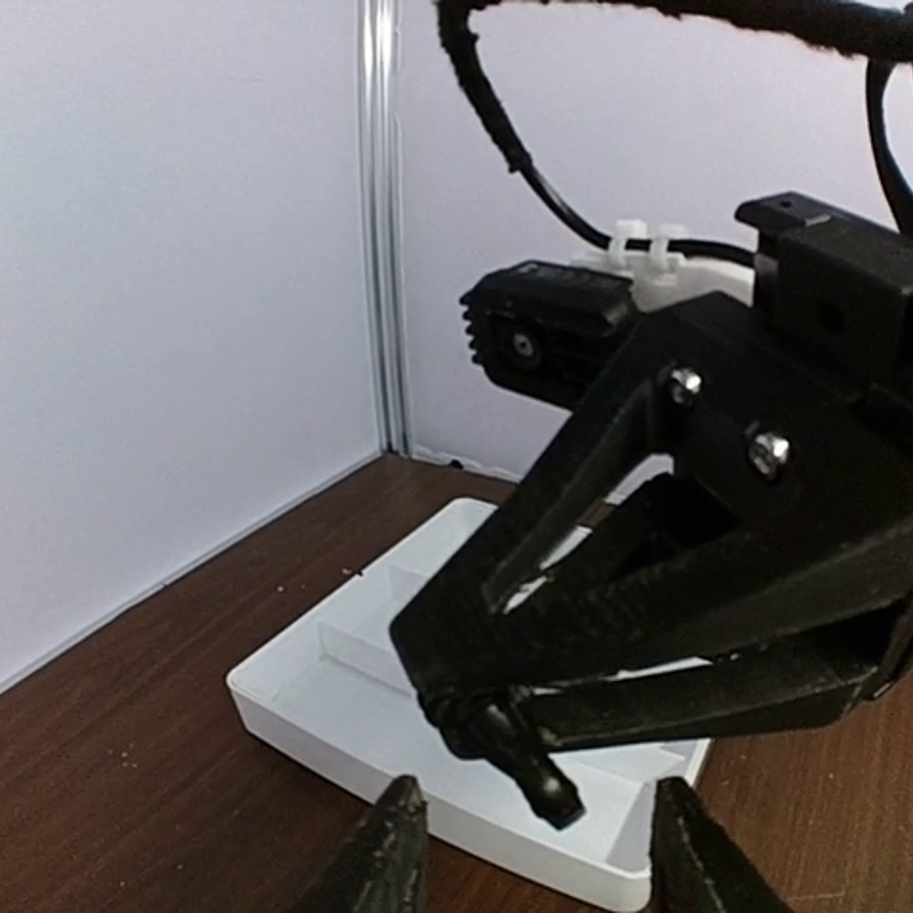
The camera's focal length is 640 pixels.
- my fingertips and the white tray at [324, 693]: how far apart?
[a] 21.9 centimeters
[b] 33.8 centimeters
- b
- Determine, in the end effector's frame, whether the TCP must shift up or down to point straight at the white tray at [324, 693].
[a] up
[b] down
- b
